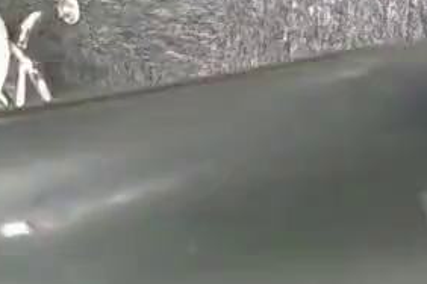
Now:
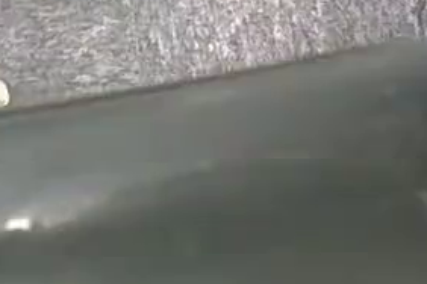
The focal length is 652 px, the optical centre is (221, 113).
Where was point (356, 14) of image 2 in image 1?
out of view
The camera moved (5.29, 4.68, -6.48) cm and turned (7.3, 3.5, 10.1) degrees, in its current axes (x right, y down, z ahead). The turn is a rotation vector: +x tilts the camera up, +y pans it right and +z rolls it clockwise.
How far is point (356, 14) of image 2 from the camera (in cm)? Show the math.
Same point in image 1: out of view, so can't triangulate
Depth ~ 66.3 cm
